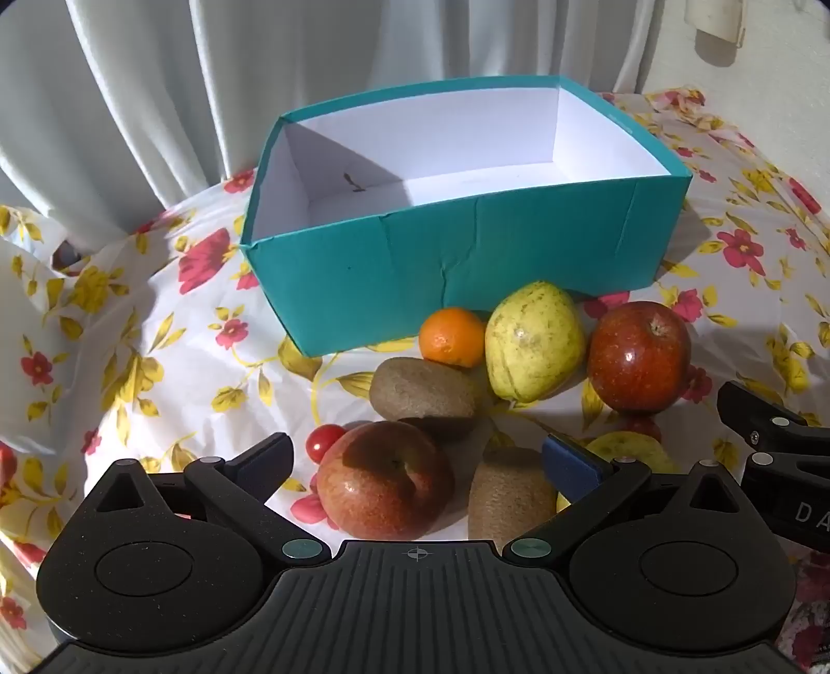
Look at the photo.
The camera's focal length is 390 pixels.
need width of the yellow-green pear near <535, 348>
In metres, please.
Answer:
0.060 m
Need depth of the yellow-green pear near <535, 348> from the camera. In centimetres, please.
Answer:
20.3 cm
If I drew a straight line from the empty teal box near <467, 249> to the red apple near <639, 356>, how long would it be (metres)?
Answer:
0.115 m
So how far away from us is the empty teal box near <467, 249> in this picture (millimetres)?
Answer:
214 mm
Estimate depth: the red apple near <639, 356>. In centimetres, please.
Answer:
19.0 cm
